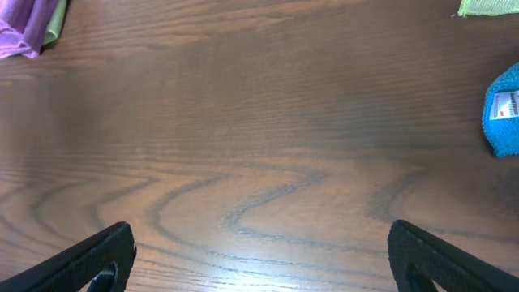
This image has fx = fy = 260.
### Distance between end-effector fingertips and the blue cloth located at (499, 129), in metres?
My estimate: 0.224 metres.

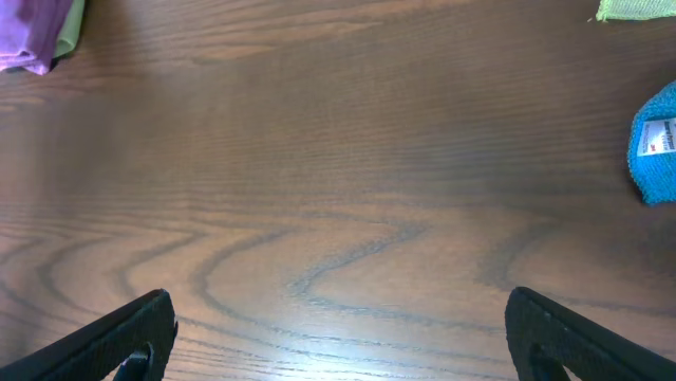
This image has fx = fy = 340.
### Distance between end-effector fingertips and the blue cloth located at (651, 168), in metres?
My estimate: 0.223 metres.

